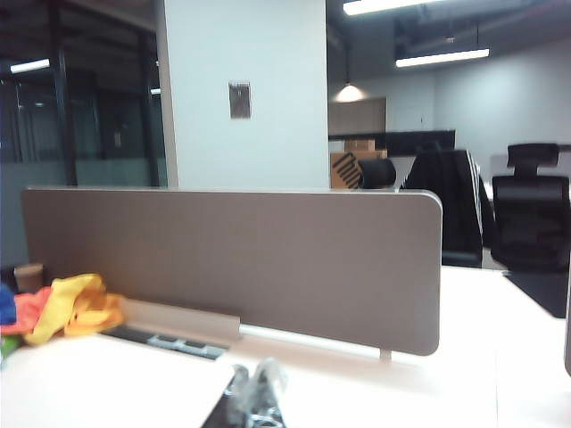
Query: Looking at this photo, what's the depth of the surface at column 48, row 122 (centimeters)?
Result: 325.5cm
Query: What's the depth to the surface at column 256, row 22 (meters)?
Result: 2.336m
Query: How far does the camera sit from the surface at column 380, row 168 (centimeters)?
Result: 209.6cm
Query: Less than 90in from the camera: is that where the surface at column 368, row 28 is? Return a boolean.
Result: false
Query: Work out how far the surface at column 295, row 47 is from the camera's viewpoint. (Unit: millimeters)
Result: 2422mm
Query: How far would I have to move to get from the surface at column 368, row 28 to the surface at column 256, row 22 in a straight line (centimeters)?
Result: 365.0cm
